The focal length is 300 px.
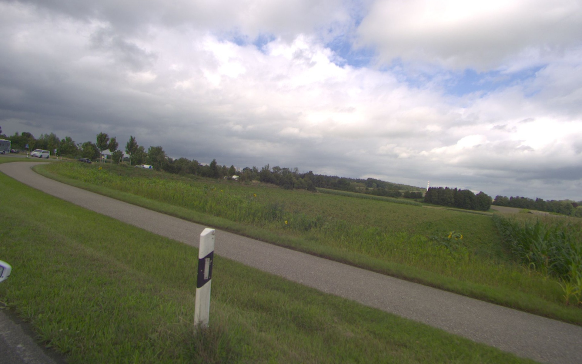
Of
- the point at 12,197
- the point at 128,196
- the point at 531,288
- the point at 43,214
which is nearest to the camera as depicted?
the point at 531,288

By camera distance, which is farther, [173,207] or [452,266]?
[173,207]

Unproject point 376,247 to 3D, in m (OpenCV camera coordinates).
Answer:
(2.53, 1.66, 9.05)

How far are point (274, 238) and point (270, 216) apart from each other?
3.34m

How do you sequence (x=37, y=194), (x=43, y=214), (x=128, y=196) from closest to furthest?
(x=43, y=214)
(x=37, y=194)
(x=128, y=196)

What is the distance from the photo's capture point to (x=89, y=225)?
712 cm

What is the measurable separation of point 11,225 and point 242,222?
6347 mm

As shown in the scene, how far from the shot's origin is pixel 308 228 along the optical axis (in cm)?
1193

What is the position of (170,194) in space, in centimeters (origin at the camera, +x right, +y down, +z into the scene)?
(-592, 22, 1448)

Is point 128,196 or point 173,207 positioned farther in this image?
point 128,196

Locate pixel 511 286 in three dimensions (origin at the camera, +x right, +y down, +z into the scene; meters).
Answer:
(5.00, 2.11, 6.83)

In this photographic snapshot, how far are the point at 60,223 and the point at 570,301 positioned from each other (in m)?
11.6

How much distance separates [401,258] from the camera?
830cm

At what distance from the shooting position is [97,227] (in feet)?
23.6

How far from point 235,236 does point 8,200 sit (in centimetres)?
714

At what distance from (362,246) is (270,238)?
9.51ft

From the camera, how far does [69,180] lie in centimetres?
1990

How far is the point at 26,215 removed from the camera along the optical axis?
7517 mm

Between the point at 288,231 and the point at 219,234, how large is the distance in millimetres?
2491

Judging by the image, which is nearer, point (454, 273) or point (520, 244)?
point (454, 273)

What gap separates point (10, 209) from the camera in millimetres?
7939

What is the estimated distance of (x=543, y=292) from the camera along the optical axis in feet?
22.3

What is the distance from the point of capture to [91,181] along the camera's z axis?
2004 centimetres
